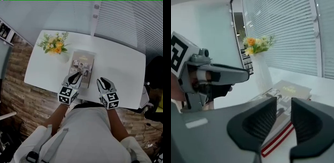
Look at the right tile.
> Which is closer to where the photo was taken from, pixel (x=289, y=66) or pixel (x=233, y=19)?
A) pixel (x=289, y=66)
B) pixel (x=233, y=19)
A
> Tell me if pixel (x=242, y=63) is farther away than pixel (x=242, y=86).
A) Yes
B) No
A
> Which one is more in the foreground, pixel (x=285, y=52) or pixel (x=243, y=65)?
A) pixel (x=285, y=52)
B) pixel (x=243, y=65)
A
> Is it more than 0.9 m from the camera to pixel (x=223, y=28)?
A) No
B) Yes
B
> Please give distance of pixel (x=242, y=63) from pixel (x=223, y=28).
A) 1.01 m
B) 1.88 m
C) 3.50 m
A
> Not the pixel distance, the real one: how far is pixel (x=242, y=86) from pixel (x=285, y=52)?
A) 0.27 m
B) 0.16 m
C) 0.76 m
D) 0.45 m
D
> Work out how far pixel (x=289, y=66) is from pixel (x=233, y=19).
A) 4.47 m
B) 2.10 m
B
